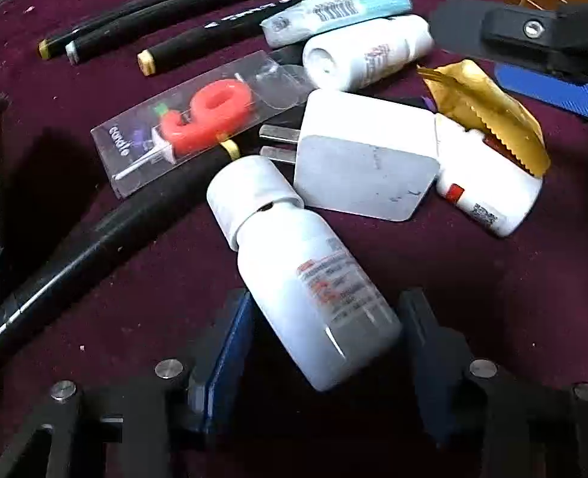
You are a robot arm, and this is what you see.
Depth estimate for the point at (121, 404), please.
71 mm from the camera.

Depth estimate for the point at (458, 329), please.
131 mm from the camera.

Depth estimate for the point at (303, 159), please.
124 mm from the camera.

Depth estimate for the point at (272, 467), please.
107 mm from the camera.

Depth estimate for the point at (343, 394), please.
119 mm from the camera.

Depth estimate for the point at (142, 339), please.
122 mm from the camera.

